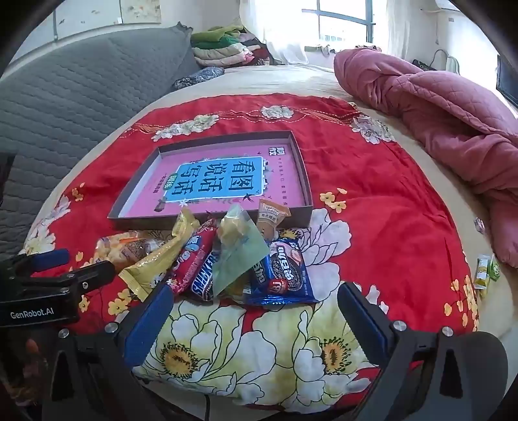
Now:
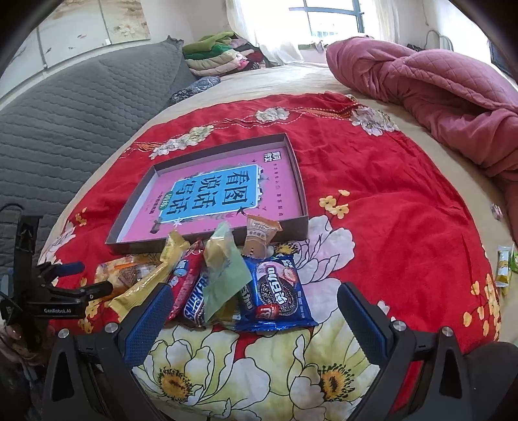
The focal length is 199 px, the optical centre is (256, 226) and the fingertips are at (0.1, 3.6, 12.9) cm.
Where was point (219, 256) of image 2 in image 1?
[234, 233]
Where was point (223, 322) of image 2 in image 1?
[233, 296]
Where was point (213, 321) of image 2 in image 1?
[222, 295]
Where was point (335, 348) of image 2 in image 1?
[335, 324]
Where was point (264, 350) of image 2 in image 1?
[271, 323]
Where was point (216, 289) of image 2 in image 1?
[230, 264]
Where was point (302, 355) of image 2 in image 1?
[306, 328]
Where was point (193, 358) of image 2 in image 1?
[200, 333]
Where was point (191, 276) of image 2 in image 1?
[202, 251]
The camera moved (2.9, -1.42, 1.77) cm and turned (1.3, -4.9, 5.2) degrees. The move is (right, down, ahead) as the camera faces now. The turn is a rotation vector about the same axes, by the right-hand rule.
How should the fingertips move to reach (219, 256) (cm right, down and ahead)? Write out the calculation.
In image 1: (234, 233)
Lens distortion: small
Corrected for the turn = (234, 233) rotated by (-1.3, 4.9, -5.2) degrees = (252, 239)
Shift in x = 252 - 219 = 33 px
Pixels from centre = 252 - 256 = -4 px
Depth = (focal length · move right - pixels from centre · move ahead) / shift = (199 · 2.9 - (-4) · 1.77) / 33 = (577.1 - (-7.08)) / 33 = 584.18 / 33 = 17.7 cm
Right of the camera = (x - centre x) · depth / focal length = (219 - 256) · 17.7 / 199 = -3.3 cm
Down from the camera = (y - centre y) · depth / focal length = (256 - 226) · 17.7 / 199 = 2.7 cm
From the fingertips = (right, down, depth) - fingertips = (-3.3, 2.7, 17.7) - (0.1, 3.6, 12.9) = (-3.4, -0.9, 4.8) cm
Between the fingers? no
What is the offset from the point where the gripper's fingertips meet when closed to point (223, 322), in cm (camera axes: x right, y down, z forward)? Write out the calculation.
In image 1: (233, 296)
Lens distortion: small
Corrected for the turn = (233, 296) rotated by (-1.3, 4.9, -5.2) degrees = (257, 302)
Shift in x = 257 - 223 = 34 px
Pixels from centre = 257 - 256 = 1 px
Depth = (focal length · move right - pixels from centre · move ahead) / shift = (199 · 2.9 - 1 · 1.77) / 34 = (577.1 - 1.77) / 34 = 575.33 / 34 = 16.9 cm
Right of the camera ≈ -3.1 cm
Down from the camera ≈ 8.9 cm
From the fingertips = (right, down, depth) - fingertips = (-3.1, 8.9, 16.9) - (0.1, 3.6, 12.9) = (-3.2, 5.3, 4.0) cm
Between the fingers? no
